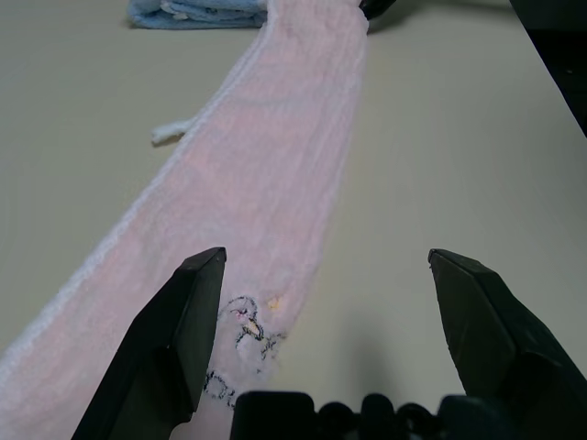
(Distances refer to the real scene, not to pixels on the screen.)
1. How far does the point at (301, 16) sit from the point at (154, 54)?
15.8 cm.
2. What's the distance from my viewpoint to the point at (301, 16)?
36.7 cm.
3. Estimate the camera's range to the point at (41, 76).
35.3 cm.
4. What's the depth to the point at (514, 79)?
32.4 cm.
